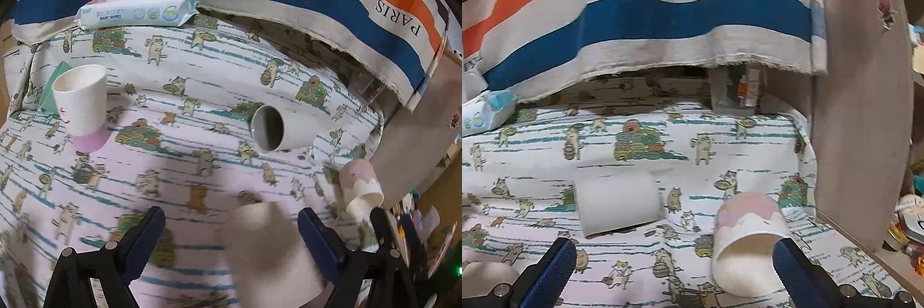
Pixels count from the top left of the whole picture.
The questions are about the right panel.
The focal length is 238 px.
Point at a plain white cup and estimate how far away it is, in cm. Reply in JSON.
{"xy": [619, 205], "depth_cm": 29.7}
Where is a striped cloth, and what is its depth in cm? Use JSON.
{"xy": [637, 6], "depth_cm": 27.1}
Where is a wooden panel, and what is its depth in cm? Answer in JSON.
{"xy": [865, 126], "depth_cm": 25.0}
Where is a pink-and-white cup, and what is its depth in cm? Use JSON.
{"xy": [747, 244], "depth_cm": 23.7}
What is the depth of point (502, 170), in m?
0.321
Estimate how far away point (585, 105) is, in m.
0.430
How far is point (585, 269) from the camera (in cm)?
24.3
